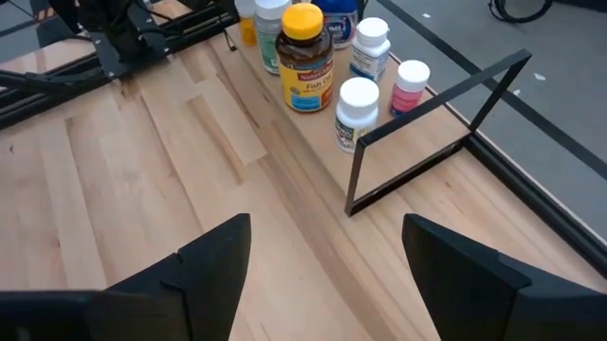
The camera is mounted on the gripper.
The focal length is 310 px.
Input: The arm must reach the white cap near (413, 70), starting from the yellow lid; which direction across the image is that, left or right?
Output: Right.
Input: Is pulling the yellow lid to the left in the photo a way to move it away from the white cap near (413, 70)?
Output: Yes.
